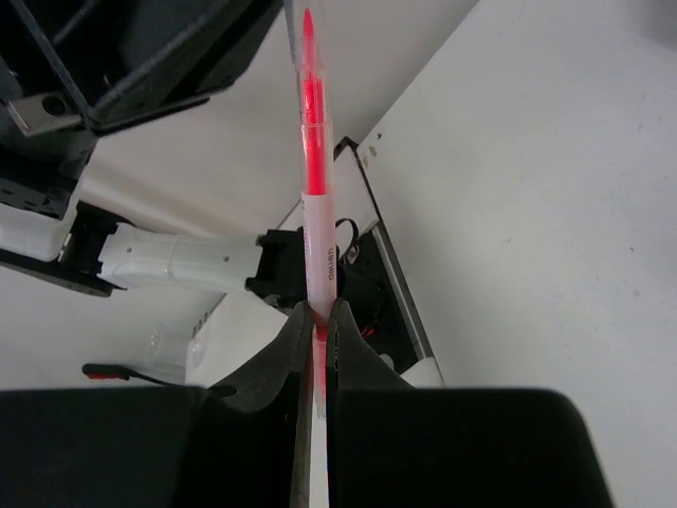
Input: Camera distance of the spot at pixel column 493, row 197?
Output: 40.0 centimetres
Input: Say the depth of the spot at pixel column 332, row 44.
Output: 57.7 centimetres
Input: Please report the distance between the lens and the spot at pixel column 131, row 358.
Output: 102.5 centimetres
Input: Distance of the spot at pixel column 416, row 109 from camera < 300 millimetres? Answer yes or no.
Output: no
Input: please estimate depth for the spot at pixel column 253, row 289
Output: 39.4 centimetres
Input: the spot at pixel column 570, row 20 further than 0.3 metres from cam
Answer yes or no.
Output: yes
